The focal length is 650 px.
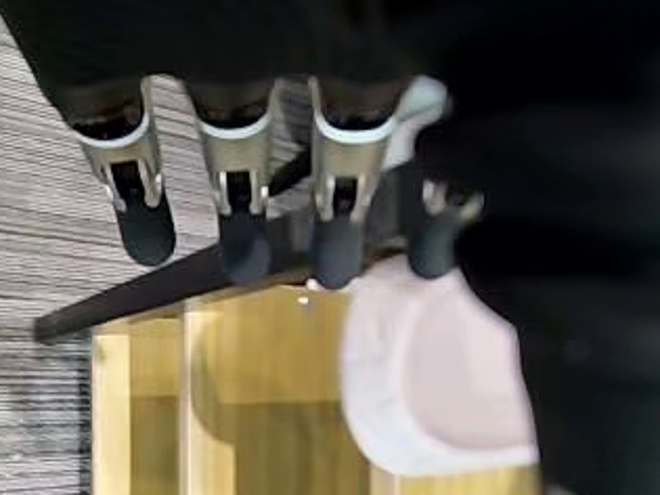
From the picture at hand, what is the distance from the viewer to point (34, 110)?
0.637 metres

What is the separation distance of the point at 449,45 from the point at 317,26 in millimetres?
13

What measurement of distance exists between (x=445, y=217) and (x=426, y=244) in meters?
0.010

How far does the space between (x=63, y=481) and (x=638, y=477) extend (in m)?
0.637

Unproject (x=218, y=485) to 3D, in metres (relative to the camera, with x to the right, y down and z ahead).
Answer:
(-0.068, 0.144, 0.378)

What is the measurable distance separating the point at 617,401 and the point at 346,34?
1.46 inches

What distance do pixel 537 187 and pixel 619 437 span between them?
2.3 centimetres

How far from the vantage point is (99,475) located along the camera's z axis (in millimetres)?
522

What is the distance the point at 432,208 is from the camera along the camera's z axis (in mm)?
134

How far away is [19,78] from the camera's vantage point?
63.5cm

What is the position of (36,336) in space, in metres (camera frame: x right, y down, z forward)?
(-0.269, 0.083, 0.600)

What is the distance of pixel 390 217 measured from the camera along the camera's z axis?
0.634 ft

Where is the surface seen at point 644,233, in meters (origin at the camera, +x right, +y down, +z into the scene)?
(0.022, -0.001, 0.046)

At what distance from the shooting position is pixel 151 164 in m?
0.157

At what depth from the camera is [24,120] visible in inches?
24.79

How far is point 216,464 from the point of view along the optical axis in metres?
0.378

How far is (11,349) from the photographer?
589mm
